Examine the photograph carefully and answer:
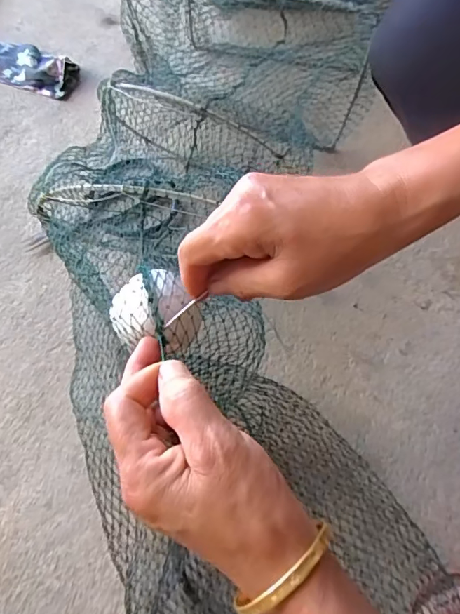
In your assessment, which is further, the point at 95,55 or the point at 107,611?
the point at 95,55

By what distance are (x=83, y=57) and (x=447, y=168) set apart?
2.107ft

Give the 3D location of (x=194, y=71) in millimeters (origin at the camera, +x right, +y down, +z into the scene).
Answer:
(-38, -251, 488)

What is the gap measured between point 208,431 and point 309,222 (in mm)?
111

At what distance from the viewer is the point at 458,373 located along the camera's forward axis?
49.3cm

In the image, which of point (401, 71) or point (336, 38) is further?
point (336, 38)

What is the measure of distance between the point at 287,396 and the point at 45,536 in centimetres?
24.1

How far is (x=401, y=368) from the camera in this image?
49.5 cm

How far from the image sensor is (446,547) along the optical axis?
1.386 feet

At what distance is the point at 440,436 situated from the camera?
464mm

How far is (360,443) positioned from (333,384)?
0.06m

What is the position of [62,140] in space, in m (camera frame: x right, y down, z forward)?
(-0.228, -0.226, 0.615)

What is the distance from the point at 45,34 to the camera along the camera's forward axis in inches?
28.22

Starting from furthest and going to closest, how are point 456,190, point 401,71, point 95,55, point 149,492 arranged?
point 95,55, point 401,71, point 456,190, point 149,492

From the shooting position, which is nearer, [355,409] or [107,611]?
[107,611]

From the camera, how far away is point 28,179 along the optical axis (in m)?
0.58

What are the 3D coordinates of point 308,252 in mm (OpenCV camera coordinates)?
(38, -28, 239)

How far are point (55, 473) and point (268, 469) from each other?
28.6 centimetres

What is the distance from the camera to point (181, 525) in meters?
0.22

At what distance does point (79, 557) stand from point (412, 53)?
474 mm

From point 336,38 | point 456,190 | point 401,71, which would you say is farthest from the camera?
point 336,38

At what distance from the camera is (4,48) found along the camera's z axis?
67.9cm

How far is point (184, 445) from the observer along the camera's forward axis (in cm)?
22.6
